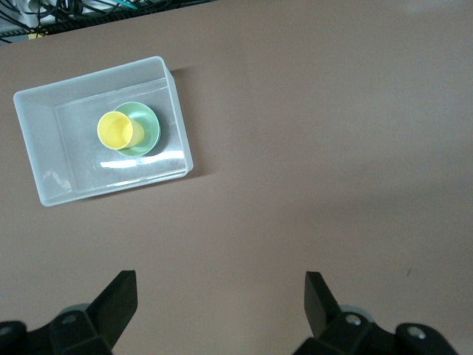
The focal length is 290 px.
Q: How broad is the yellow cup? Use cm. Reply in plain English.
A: To grasp the yellow cup, the gripper must open about 8.9 centimeters.
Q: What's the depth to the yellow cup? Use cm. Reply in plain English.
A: From the viewpoint of this photo, the yellow cup is 63.8 centimeters away.
